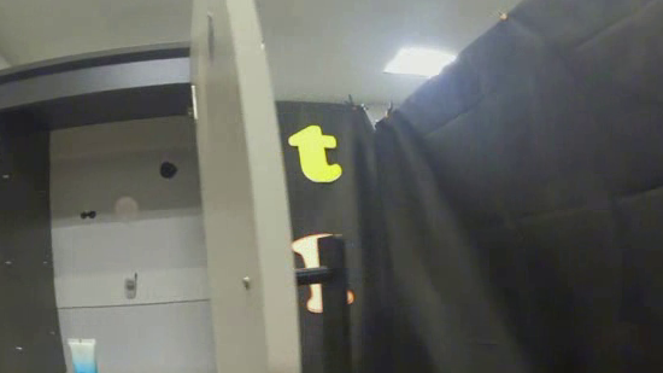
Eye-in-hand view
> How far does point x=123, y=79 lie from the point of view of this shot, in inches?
21 inches or so.
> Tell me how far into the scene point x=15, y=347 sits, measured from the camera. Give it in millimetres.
Approximately 406 millimetres.
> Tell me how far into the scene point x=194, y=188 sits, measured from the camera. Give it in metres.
It's about 0.78 metres away.
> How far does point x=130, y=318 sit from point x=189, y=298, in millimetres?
Somewhere around 130 millimetres.
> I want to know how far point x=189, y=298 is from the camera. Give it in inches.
Estimated at 28 inches.
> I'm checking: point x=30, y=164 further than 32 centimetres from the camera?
Yes.
